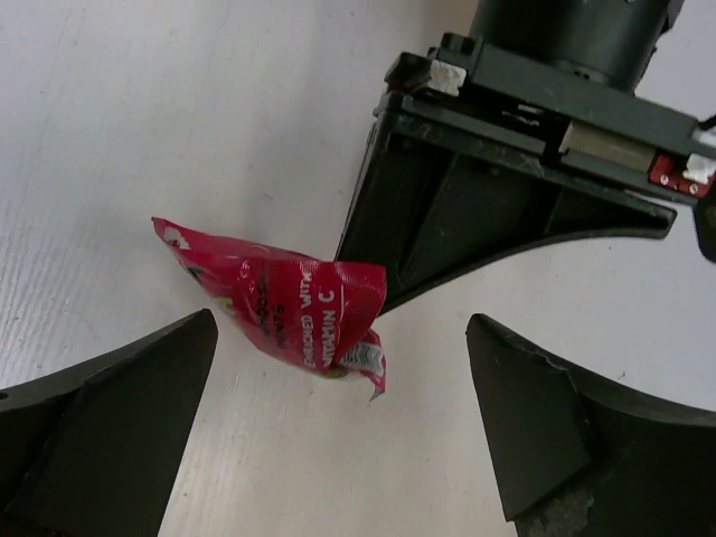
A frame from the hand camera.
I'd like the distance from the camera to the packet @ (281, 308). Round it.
14 centimeters.
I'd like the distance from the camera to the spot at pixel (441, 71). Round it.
11 centimeters.
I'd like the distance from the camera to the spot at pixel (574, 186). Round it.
13 centimeters.
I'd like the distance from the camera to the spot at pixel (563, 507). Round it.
8 centimeters.
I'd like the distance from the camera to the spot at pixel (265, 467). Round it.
24 centimeters.
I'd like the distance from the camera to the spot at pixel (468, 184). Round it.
14 centimeters.
